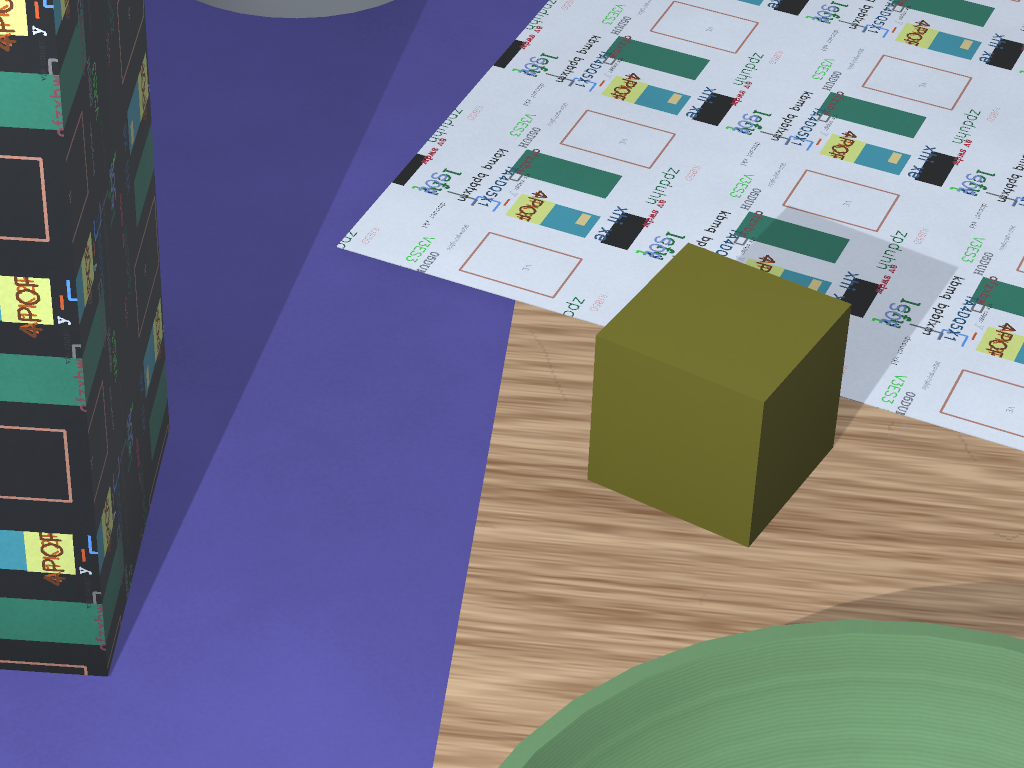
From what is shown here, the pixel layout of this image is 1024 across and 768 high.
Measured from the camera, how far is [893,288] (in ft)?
1.936

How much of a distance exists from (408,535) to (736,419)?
64mm

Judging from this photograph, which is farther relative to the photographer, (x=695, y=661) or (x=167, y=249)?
(x=167, y=249)

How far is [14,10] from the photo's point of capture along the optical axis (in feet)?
1.365

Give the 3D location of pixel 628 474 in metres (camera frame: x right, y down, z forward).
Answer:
(0.021, 0.017, 0.535)

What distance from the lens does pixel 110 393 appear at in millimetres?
483

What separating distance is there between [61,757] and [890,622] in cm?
13.9

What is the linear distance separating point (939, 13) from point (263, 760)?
10.92 inches

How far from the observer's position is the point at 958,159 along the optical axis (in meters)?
0.627

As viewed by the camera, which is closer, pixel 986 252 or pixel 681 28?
pixel 986 252

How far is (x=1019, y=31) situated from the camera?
66.8cm

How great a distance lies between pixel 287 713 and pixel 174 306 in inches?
4.58

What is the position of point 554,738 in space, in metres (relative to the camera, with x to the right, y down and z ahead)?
(0.006, 0.053, 0.437)

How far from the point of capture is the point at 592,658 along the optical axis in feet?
1.656

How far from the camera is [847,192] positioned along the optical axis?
61.6cm

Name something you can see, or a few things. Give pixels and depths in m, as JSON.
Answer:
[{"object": "block", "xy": [717, 392], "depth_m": 0.512}]

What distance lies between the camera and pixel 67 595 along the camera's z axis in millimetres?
487

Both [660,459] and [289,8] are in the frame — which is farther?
[289,8]
